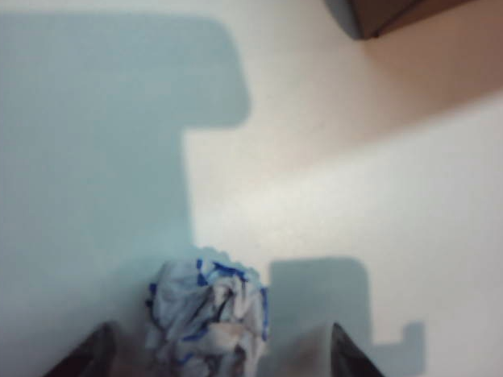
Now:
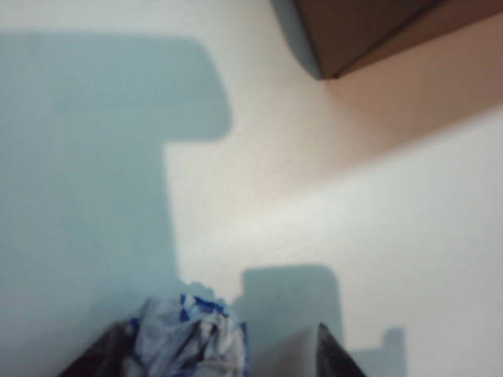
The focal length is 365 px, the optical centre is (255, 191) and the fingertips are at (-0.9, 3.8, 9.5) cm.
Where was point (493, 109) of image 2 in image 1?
out of view
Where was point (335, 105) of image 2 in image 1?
[372, 67]
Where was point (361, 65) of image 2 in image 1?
[401, 25]
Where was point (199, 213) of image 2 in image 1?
[217, 186]
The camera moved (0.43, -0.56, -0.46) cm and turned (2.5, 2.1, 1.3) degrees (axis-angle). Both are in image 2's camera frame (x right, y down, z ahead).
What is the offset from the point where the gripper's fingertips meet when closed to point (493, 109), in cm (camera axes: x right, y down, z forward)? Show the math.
Match in image 1: out of view, so can't triangulate
Estimated depth ≈ 12.0 cm
Right of the camera = (x - centre x) × depth / focal length = (493 - 255) × 12.0 / 365 = 7.8 cm
Down from the camera = (y - centre y) × depth / focal length = (109 - 191) × 12.0 / 365 = -2.7 cm
Offset = (right, down, depth) - fingertips = (7.8, -2.7, 12.0) - (-0.9, 3.8, 9.5) = (8.7, -6.5, 2.5) cm
Between the fingers? no
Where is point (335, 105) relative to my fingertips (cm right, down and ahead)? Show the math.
Match in image 1: (372, 67)
Lens distortion: small
Corrected for the turn = (372, 67) rotated by (-2.5, -2.1, -1.3) degrees = (353, 83)
Shift in y = 83 - 105 = -22 px
Pixels from centre = 83 - 191 = -108 px
Depth = (focal length × move down - pixels from centre × move ahead) / shift = (365 × (-0.56) - (-108) × (-0.46)) / (-22) = (-204.4 - 49.68) / (-22) = -254.08 / (-22) = 11.5 cm
Right of the camera = (x - centre x) × depth / focal length = (335 - 255) × 11.5 / 365 = 2.5 cm
Down from the camera = (y - centre y) × depth / focal length = (105 - 191) × 11.5 / 365 = -2.7 cm
Offset = (right, down, depth) - fingertips = (2.5, -2.7, 11.5) - (-0.9, 3.8, 9.5) = (3.4, -6.5, 2.0) cm
Between the fingers? no
